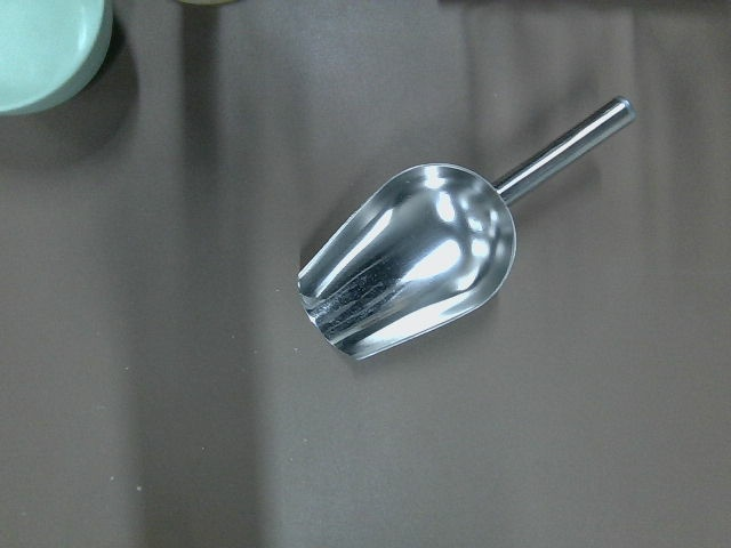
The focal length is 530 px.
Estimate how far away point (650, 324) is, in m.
0.382
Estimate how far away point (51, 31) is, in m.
0.351
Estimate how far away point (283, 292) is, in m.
0.369
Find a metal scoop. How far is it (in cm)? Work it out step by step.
Location: (425, 251)
Edge pixels: (425, 165), (513, 258)
Span in pixels = √((513 - 425)² + (258 - 165)²) = 128 px
True span ≈ 8.1 cm
Distance from the camera = focal length × true span / span in pixels = 530 × 8.1 / 128 = 33.5 cm
